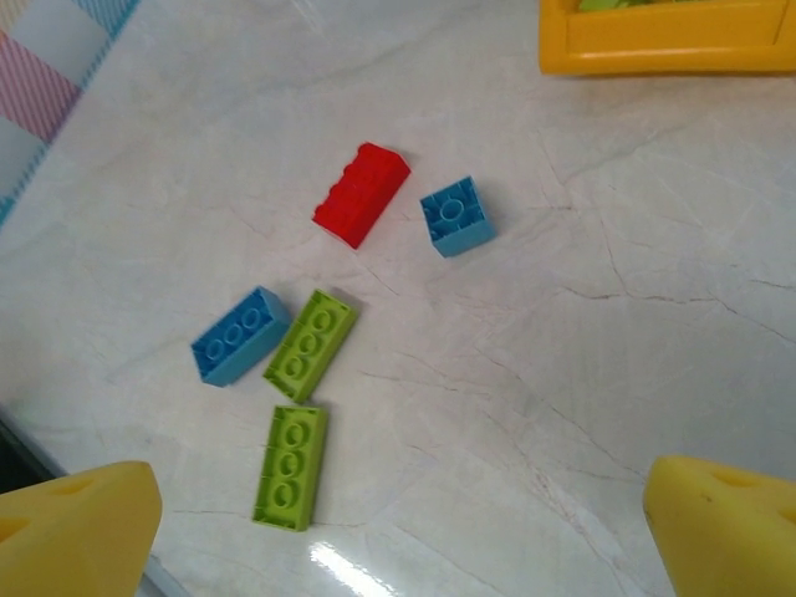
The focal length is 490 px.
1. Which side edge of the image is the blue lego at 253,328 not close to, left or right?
right
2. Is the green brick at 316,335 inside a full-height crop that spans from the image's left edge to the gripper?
yes
